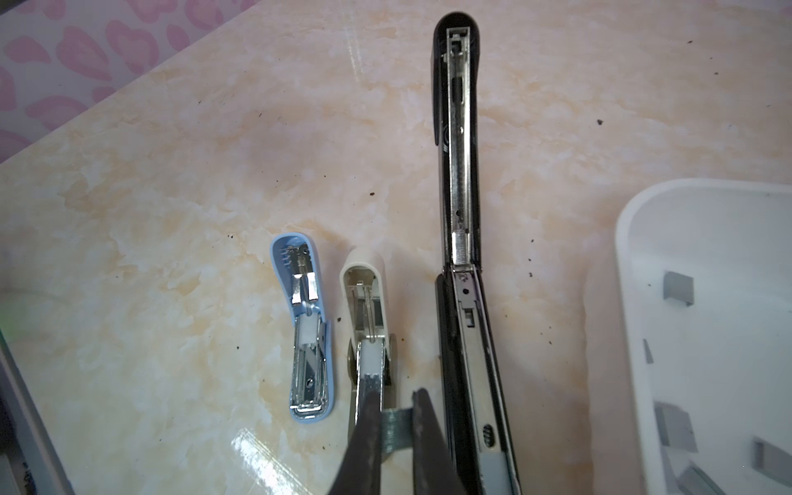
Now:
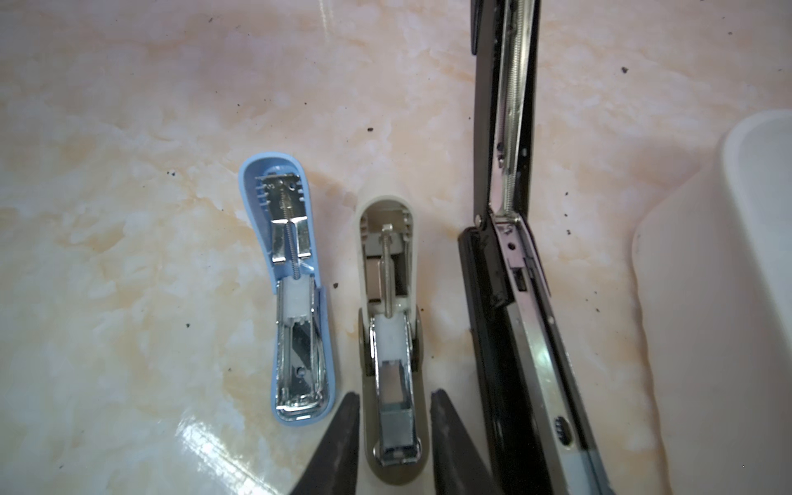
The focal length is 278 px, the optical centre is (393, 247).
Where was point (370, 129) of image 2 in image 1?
[372, 193]
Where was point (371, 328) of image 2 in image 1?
[357, 353]
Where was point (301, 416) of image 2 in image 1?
[309, 415]
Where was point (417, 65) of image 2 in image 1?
[413, 136]
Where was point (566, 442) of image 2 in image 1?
[491, 444]
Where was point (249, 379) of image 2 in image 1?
[276, 388]
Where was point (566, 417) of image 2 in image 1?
[493, 426]
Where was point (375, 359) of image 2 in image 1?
[359, 376]
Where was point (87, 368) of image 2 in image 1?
[176, 375]
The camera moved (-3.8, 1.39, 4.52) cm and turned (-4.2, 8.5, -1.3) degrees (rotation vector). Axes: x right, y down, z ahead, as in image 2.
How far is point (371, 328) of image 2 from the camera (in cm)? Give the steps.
Same point in image 1: (357, 353)
Lens distortion: small
Without the rotation = (357, 353) rotated by (4.2, -8.5, 1.3) degrees = (313, 332)
Shift in x = 313 - 371 = -58 px
Pixels from centre = 313 - 393 = -80 px
Depth = (focal length * move right - pixels from centre * move ahead) / shift = (278 * (-3.8) - (-80) * 4.52) / (-58) = (-1056.4 - (-361.6)) / (-58) = -694.8 / (-58) = 12.0 cm
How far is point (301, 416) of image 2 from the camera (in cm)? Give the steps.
Same point in image 1: (309, 415)
Lens distortion: small, but non-square pixels can throw off triangulation
Depth: about 11.8 cm
